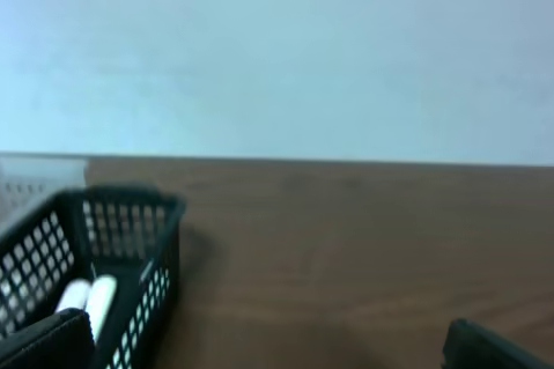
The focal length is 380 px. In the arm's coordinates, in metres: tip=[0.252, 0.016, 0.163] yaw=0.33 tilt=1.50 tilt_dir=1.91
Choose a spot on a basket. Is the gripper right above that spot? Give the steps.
Basket: pixel (100, 230)
Spot straight below the gripper: below the picture
Error right in the picture ≈ -0.168 m
Error up in the picture ≈ 0.240 m
Picture right, in the arm's axes = (cos(yaw), sin(yaw)) = (cos(0.33), sin(0.33)) = (0.946, 0.324)
Picture up, in the arm's axes = (-sin(yaw), cos(yaw)) = (-0.324, 0.946)
Move = error right × picture right + error up × picture up = -0.168 × (0.946, 0.324) + 0.240 × (-0.324, 0.946) = (-0.237, 0.173) m
Target = tip + move = (0.252, 0.016) + (-0.237, 0.173) = (0.015, 0.189) m
Length of the move = √((-0.237)² + 0.173²) = 0.293 m
Lined up (within 0.02 m)? 0.293 ≥ 0.02, so no
